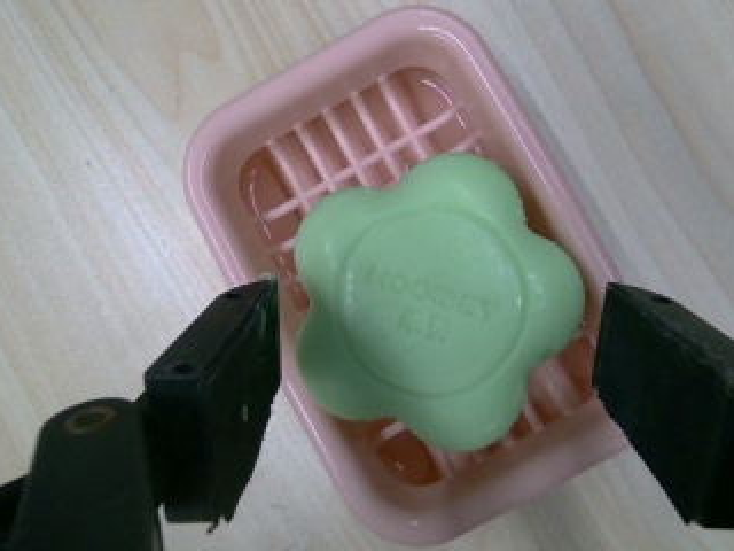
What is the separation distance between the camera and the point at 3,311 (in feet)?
0.549

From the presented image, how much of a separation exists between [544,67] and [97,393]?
175mm

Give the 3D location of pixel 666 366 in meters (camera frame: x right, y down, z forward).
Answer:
(0.047, 0.014, 0.075)

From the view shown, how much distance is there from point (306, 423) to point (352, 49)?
0.307 feet

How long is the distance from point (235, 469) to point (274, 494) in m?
0.091

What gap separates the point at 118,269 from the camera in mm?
164

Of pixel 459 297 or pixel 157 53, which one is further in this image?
pixel 157 53

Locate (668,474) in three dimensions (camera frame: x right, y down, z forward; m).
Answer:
(0.047, 0.031, 0.075)

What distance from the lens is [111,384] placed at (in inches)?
6.42

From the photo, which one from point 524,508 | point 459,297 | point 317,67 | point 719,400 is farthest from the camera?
point 524,508

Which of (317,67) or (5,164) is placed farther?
(5,164)

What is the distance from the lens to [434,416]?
0.102 m

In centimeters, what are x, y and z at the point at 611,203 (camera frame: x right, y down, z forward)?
(7.4, -2.2, 14.8)

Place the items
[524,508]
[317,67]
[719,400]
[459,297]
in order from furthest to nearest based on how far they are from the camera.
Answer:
[524,508]
[317,67]
[459,297]
[719,400]

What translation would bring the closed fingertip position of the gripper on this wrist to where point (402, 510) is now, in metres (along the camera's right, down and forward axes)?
(-0.005, 0.051, 0.009)

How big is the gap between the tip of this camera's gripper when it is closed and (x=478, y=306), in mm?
14

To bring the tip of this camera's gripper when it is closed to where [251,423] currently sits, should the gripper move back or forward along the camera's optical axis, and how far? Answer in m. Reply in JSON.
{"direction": "back", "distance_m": 0.030}

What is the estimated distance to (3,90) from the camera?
0.554ft

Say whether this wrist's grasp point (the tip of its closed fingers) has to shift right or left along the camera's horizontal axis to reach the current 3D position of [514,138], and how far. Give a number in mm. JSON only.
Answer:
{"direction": "right", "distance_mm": 23}

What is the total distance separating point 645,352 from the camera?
80 mm

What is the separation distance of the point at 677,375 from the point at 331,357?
64 mm

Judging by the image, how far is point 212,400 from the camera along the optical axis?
67 millimetres

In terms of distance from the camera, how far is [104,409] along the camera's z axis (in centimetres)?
6.7

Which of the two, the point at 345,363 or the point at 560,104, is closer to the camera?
the point at 345,363

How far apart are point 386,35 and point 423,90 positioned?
0.018 meters

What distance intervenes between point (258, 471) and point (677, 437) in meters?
0.123

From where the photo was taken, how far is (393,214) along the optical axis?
0.105m
